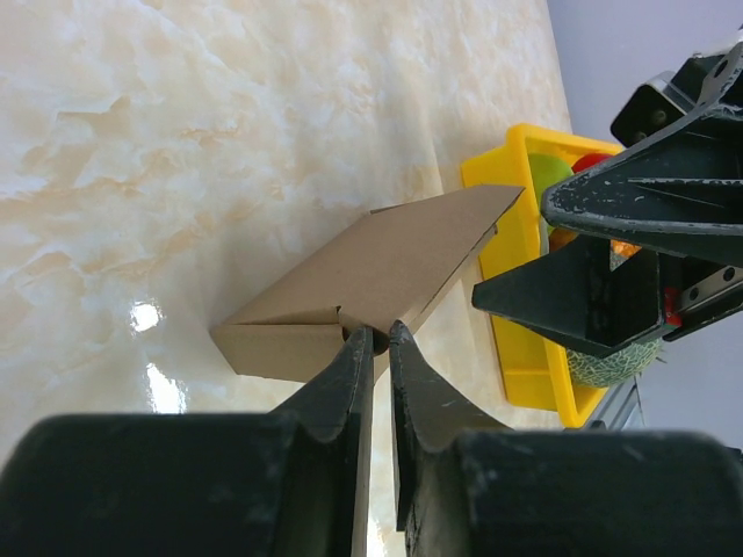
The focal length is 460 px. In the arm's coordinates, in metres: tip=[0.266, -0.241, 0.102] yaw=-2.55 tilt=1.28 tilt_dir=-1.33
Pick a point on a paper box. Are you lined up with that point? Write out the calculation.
Paper box: at (390, 266)
Going straight down, the gripper lands at: (295, 346)
Gap right in the image ≈ 0.023 m
Gap up in the image ≈ 0.032 m
Image right, in the arm's axes = (cos(yaw), sin(yaw)) = (cos(-2.55), sin(-2.55)) = (-0.830, -0.558)
Image up, in the arm's axes = (-sin(yaw), cos(yaw)) = (0.558, -0.830)
Move = gap right · image right + gap up · image up = 0.023 · (-0.830, -0.558) + 0.032 · (0.558, -0.830) = (-0.001, -0.039) m
Target = tip + move = (0.266, -0.241) + (-0.001, -0.039) = (0.265, -0.280) m
Length of the move = √((-0.001)² + (-0.039)²) = 0.039 m
Lined up (within 0.02 m)? 0.039 ≥ 0.02, so no
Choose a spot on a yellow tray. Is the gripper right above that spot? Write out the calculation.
Yellow tray: at (535, 370)
Going straight down, the gripper lands at: (295, 346)
Gap right in the image ≈ 0.265 m
Gap up in the image ≈ 0.000 m
Image right, in the arm's axes = (cos(yaw), sin(yaw)) = (cos(-2.55), sin(-2.55)) = (-0.830, -0.558)
Image up, in the arm's axes = (-sin(yaw), cos(yaw)) = (0.558, -0.830)
Move = gap right · image right + gap up · image up = 0.265 · (-0.830, -0.558) + 0.000 · (0.558, -0.830) = (-0.220, -0.148) m
Target = tip + move = (0.266, -0.241) + (-0.220, -0.148) = (0.046, -0.389) m
Length of the move = √((-0.220)² + (-0.148)²) = 0.265 m
Lined up (within 0.02 m)? 0.265 ≥ 0.02, so no
